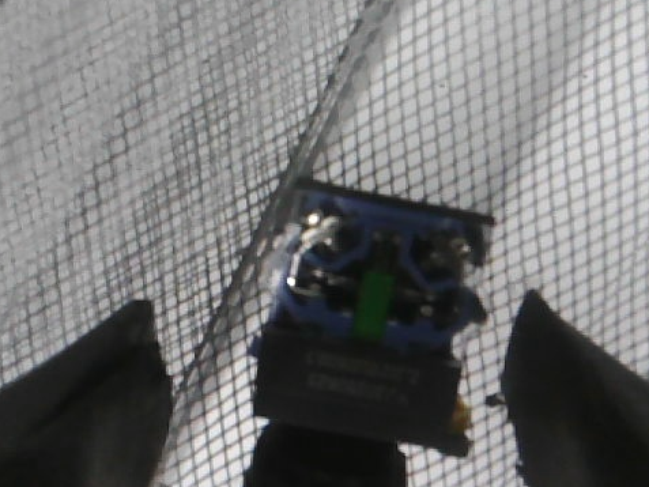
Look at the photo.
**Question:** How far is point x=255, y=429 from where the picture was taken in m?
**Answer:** 0.232

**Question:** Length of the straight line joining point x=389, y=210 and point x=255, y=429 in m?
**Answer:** 0.142

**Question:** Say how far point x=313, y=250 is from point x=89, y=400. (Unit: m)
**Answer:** 0.040

